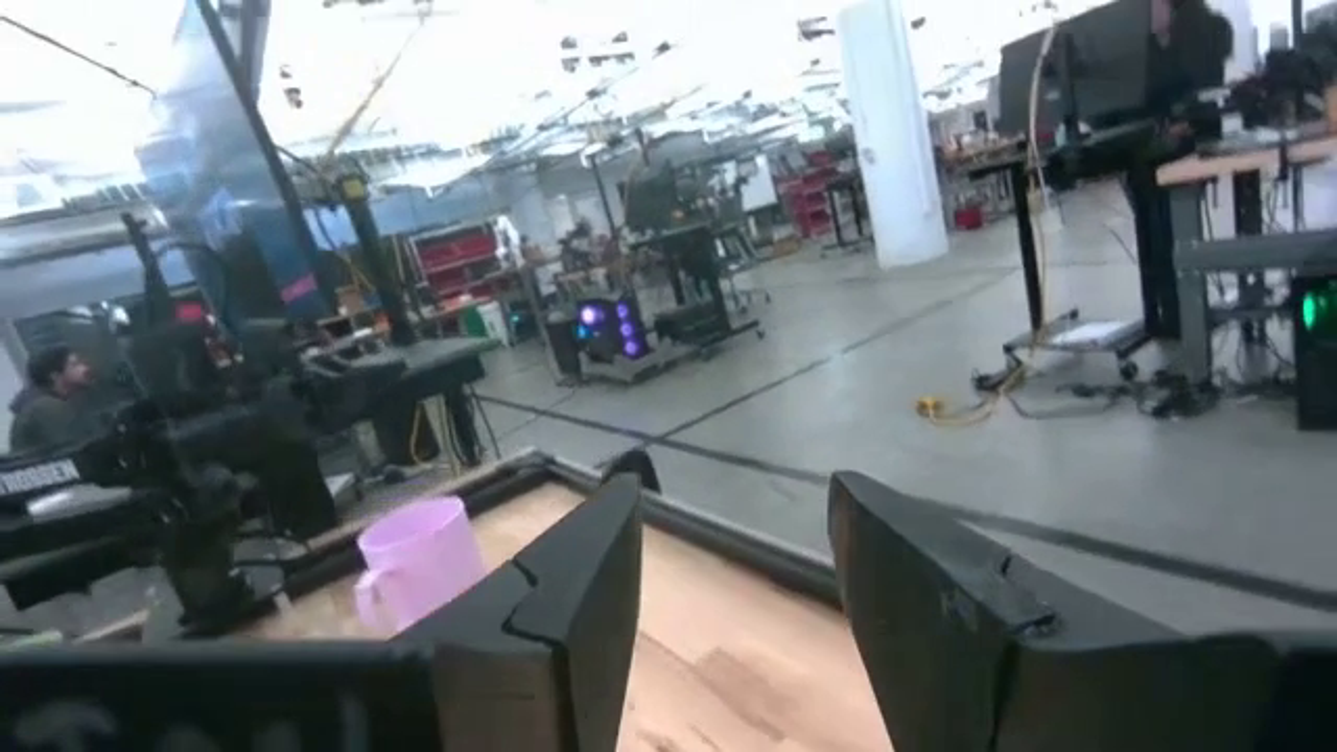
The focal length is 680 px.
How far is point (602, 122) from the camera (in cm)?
581.2
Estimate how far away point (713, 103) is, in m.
5.951
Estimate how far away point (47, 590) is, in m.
0.871
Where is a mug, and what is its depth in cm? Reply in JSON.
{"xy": [420, 544], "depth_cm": 52.1}
